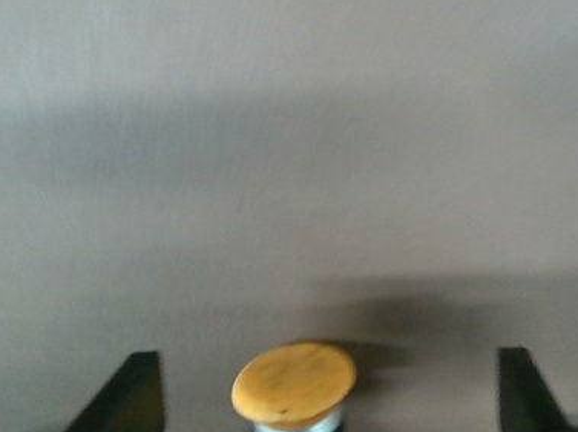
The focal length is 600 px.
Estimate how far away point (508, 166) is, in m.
0.186
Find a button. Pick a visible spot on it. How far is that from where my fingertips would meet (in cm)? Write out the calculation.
Where the fingertips would meet: at (331, 360), depth ≈ 16.4 cm
Button: at (293, 386), depth ≈ 18.2 cm
Forward = object depth - fingertip depth = 18.2 - 16.4 = 1.8 cm
Right of the fingertips ≈ -1.3 cm
Down from the fingertips ≈ 1.5 cm
Straight-line distance = sqrt(forward^2 + right^2 + down^2) = sqrt(1.8^2 + (-1.3)^2 + 1.5^2) = 2.7 cm
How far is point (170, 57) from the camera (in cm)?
19.4
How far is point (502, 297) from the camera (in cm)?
19.3
